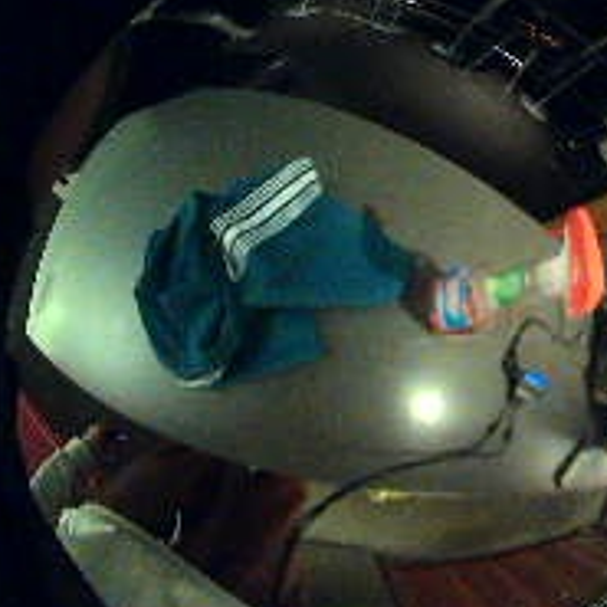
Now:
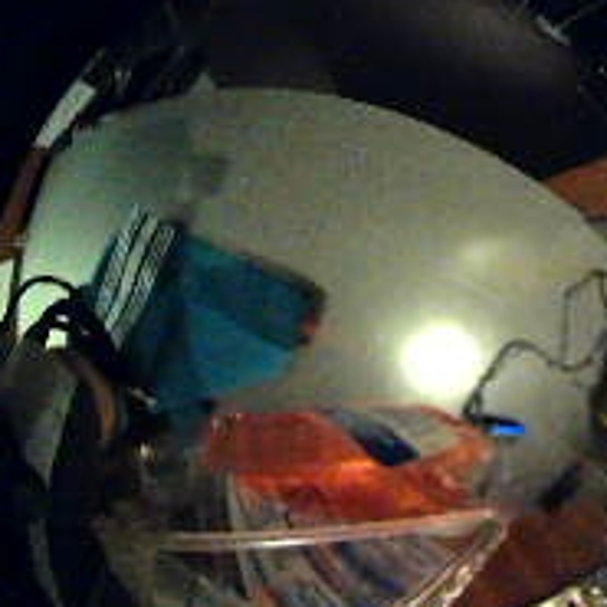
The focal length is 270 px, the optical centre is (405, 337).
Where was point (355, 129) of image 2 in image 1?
[439, 175]
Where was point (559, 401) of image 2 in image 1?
[564, 371]
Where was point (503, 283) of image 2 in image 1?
hidden
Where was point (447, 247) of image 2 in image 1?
[492, 253]
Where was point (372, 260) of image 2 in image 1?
[452, 252]
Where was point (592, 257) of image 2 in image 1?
hidden
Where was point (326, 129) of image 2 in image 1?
[422, 170]
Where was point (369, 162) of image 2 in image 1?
[448, 196]
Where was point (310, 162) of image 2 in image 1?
[413, 187]
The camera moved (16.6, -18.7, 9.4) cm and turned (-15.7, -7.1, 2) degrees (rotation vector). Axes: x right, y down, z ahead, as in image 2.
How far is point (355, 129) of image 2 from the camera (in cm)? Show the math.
Match in image 1: (439, 175)
Lens distortion: too large to triangulate
Depth ≈ 26.2 cm
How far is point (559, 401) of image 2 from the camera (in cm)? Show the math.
Match in image 1: (564, 371)
Lens distortion: too large to triangulate
Depth ≈ 39.4 cm
